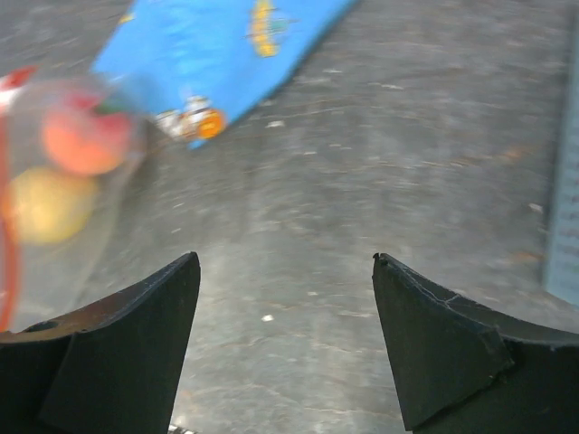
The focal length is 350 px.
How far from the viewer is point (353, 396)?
368 millimetres

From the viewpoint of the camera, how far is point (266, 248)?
1.215 feet

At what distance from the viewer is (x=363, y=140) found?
1.159 ft

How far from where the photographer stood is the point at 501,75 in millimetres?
335

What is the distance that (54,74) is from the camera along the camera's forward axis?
38.8 cm

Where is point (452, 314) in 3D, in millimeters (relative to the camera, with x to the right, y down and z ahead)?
(39, 23, 84)

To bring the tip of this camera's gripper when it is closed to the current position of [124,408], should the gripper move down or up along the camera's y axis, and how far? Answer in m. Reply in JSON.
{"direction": "down", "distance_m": 0.028}

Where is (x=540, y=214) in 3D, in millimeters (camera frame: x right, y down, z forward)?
(243, -3, 337)

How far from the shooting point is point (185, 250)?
381 millimetres

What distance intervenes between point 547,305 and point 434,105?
22.4 centimetres

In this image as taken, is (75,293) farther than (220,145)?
Yes

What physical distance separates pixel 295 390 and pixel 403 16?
0.397 meters

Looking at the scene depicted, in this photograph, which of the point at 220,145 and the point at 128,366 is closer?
the point at 128,366

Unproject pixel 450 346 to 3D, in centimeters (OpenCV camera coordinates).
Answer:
(3.6, 2.9, 7.8)

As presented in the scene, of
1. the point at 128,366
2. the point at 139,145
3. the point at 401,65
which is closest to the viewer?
the point at 128,366

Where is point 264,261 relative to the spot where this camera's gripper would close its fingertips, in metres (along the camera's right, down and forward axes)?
(-0.024, 0.029, 0.222)

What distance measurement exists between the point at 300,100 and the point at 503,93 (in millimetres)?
195

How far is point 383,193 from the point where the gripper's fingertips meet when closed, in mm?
229

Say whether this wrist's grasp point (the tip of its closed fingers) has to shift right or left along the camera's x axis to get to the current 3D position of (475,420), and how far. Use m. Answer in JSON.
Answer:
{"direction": "right", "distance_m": 0.040}

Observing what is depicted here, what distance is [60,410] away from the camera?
63 millimetres

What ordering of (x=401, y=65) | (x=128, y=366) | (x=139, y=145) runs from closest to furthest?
(x=128, y=366) → (x=401, y=65) → (x=139, y=145)

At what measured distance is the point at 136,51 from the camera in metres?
0.374

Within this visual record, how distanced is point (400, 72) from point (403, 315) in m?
0.302

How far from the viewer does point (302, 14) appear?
0.332m

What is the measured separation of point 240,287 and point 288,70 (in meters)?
0.225

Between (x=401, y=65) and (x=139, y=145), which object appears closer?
(x=401, y=65)

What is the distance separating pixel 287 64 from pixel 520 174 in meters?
0.249
